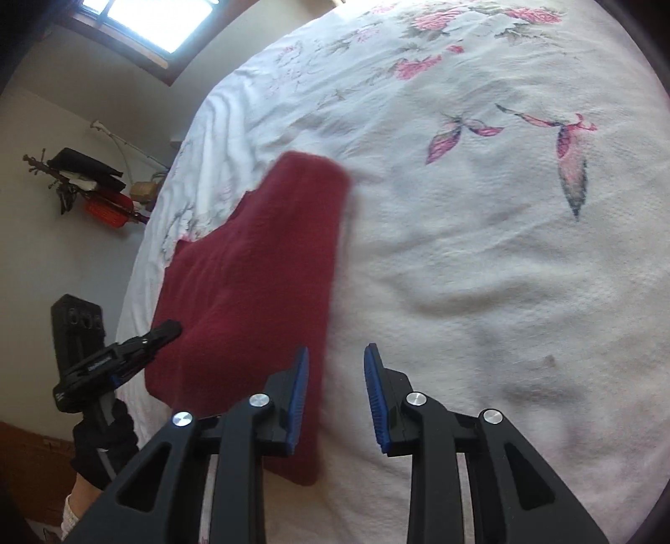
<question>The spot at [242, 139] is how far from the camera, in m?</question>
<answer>0.530</answer>
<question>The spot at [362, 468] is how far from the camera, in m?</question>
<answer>0.152</answer>
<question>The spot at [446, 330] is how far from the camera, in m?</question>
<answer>0.158</answer>
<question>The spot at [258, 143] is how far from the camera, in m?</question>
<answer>0.450</answer>
